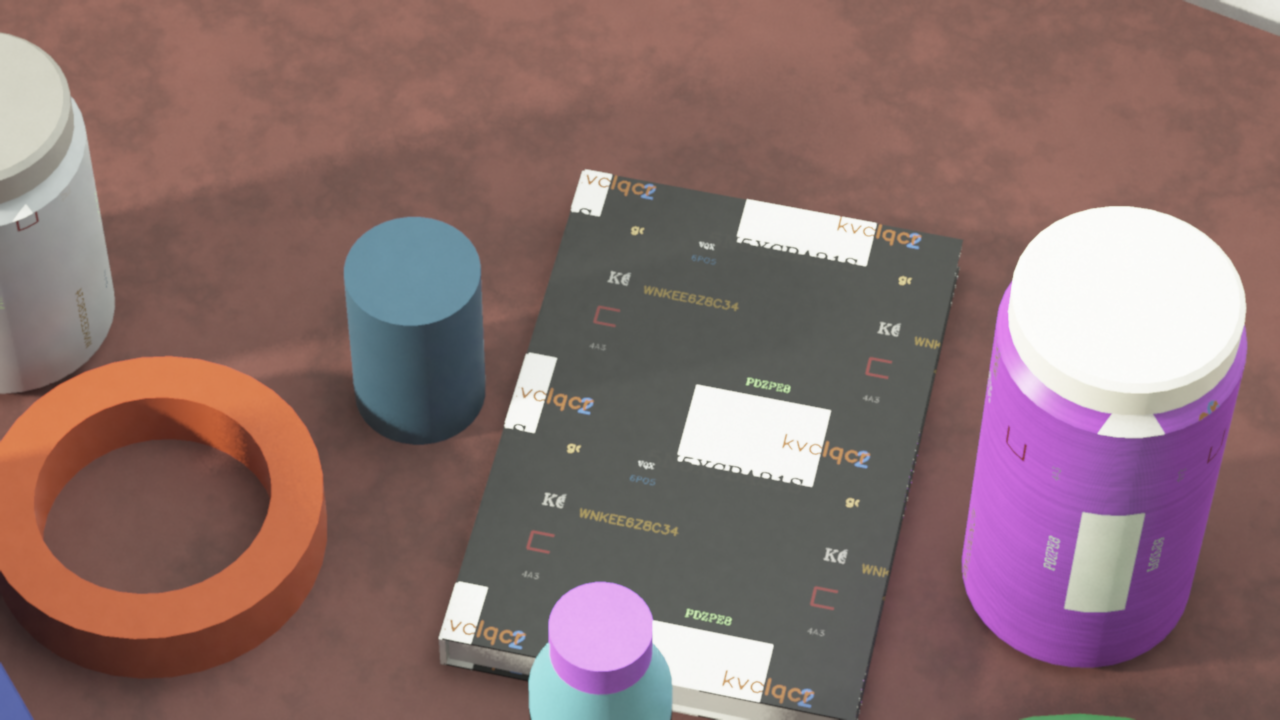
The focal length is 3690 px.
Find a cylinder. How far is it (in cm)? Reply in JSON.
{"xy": [416, 330], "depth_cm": 117.4}
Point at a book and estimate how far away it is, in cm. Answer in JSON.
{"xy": [713, 444], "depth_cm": 120.7}
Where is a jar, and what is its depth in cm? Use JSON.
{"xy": [1103, 435], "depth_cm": 106.8}
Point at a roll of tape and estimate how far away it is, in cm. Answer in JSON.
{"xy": [192, 612], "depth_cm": 115.8}
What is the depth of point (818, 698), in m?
1.151
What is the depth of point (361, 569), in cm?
119.6
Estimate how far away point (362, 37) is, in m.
1.330
